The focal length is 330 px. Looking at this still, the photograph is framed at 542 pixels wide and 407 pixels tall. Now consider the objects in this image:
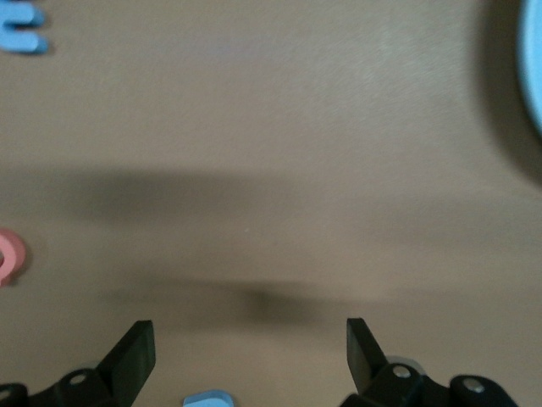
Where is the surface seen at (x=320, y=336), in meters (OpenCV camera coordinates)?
(0.032, 0.088, 0.219)

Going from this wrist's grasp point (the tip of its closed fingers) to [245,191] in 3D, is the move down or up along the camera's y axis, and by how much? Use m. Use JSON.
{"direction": "up", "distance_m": 0.068}

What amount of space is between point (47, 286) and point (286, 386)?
17.3cm

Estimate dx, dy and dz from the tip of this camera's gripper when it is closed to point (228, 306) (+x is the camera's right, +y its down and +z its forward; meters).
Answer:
(-0.018, 0.006, 0.049)

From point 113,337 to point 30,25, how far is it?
192 millimetres

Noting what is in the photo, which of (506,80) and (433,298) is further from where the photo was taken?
(433,298)

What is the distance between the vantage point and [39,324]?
0.216m

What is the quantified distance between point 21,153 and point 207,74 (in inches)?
4.72

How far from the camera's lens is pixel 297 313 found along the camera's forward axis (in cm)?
21.5

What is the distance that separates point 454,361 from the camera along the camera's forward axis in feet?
0.733

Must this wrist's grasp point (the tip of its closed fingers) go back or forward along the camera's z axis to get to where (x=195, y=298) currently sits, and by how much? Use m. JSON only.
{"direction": "forward", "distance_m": 0.048}

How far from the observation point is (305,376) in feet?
0.740

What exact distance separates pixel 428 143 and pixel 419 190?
28 millimetres

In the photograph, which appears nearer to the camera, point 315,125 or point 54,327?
point 315,125

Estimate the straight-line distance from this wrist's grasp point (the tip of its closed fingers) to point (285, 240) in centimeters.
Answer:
5.8

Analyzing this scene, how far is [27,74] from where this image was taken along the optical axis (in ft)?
0.598

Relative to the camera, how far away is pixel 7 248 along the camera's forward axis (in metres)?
0.199

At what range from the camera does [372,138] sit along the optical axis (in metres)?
0.191

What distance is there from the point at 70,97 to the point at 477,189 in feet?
0.802

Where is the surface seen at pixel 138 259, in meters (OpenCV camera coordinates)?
(-0.085, 0.034, 0.206)

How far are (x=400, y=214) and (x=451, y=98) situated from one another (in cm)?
7.2

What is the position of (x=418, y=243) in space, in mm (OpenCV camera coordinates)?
(92, 24, 205)

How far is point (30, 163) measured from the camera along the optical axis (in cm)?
19.3

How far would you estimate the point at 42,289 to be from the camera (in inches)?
8.28
